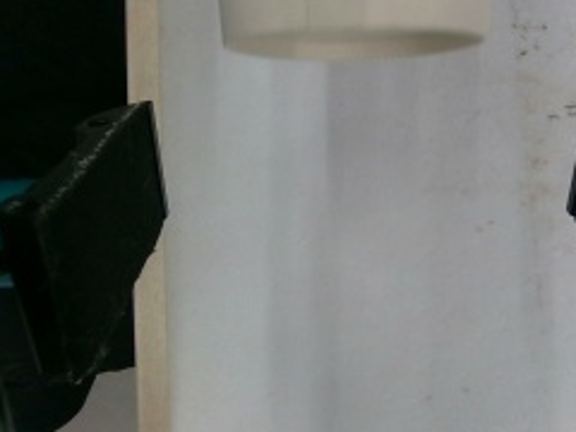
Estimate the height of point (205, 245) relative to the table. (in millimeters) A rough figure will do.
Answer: approximately 0 mm
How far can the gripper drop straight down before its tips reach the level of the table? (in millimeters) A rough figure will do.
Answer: approximately 90 mm
